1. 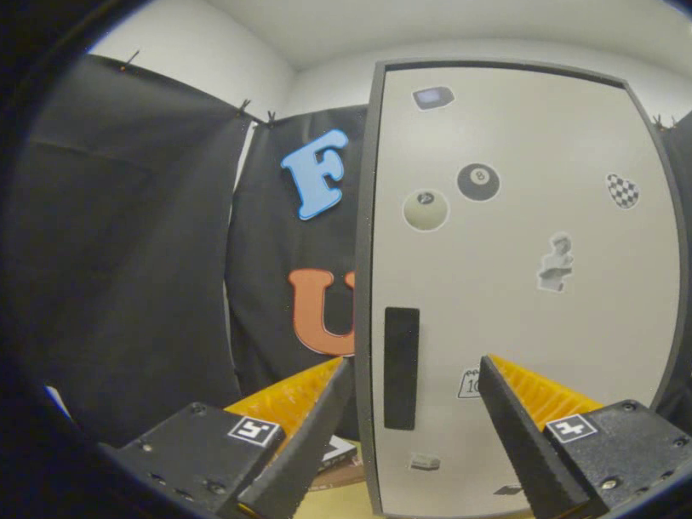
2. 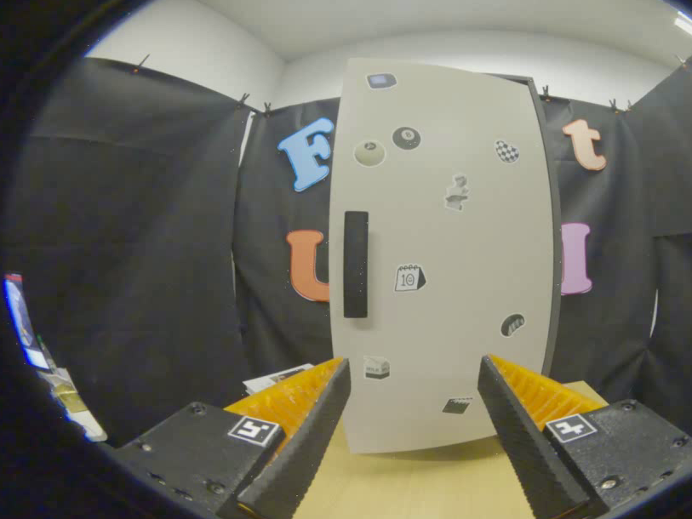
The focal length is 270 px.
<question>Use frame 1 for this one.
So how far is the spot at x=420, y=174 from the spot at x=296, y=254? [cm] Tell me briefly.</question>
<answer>Roughly 81.5 cm in a straight line.</answer>
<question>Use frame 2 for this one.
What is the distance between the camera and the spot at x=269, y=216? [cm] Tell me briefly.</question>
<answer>Somewhere near 110.9 cm.</answer>
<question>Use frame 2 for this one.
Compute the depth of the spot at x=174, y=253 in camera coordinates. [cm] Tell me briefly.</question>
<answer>Estimated at 89.5 cm.</answer>
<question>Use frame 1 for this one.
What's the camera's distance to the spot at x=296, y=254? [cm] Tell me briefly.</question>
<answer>Maybe 105.1 cm.</answer>
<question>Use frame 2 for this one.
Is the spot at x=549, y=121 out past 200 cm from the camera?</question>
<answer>no</answer>
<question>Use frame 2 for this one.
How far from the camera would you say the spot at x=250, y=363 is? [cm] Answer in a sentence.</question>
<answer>It's 113.2 cm away.</answer>
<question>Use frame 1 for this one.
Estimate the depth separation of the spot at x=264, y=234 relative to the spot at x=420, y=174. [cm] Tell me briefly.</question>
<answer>Around 82.0 cm deeper.</answer>
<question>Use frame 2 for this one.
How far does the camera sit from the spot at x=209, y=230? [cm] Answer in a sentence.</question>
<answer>The depth is 103.0 cm.</answer>
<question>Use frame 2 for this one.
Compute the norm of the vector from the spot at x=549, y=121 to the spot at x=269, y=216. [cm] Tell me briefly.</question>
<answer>Approximately 124.2 cm.</answer>
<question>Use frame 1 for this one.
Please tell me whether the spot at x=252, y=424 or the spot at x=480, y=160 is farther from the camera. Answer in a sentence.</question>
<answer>The spot at x=480, y=160 is the more distant one.</answer>
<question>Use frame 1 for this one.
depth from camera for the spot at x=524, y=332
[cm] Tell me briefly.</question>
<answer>Depth: 23.1 cm.</answer>
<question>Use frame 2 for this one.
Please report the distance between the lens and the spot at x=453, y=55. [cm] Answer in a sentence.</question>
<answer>It's roughly 112.8 cm from the lens.</answer>
